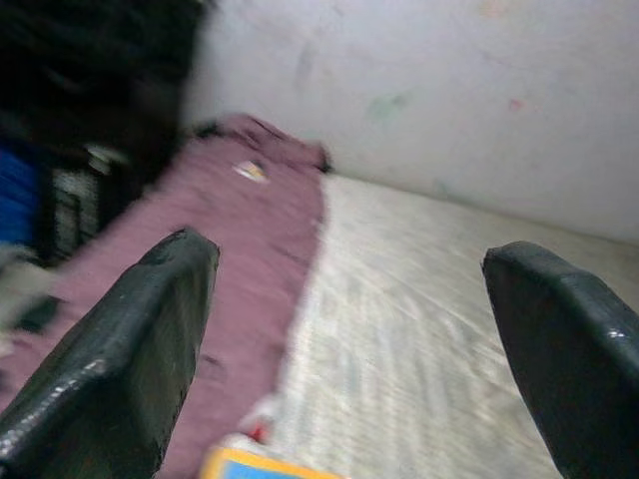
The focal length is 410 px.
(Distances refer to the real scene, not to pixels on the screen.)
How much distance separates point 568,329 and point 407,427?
565 millimetres

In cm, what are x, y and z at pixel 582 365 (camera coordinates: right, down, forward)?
(4.3, 2.1, 6.6)

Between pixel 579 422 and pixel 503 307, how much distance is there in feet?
0.102

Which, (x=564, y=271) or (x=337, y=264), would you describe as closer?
(x=564, y=271)

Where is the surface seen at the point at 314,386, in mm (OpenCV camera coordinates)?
(-7, 222, 596)

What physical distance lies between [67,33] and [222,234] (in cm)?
60.3

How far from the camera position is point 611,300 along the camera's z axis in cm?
6.8

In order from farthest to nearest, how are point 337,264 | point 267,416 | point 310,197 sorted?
point 310,197
point 337,264
point 267,416

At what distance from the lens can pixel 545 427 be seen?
0.078 metres

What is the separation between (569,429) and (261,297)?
661 mm

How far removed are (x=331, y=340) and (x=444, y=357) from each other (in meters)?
0.205

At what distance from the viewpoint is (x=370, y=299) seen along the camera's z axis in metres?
0.824

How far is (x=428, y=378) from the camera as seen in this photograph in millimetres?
662

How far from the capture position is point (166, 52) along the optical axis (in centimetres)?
103.5

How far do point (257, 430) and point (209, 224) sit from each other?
0.520m

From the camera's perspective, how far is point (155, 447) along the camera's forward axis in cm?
7.2

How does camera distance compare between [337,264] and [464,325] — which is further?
[337,264]

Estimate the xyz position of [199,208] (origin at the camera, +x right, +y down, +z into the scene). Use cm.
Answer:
(-28.0, -6.4, 95.1)

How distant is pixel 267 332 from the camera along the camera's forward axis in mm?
631

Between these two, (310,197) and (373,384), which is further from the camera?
(310,197)

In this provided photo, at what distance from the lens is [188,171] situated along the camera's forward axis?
1.113m

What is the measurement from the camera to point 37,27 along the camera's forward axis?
94.6 cm

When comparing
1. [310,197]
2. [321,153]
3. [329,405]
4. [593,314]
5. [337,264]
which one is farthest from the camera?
[321,153]
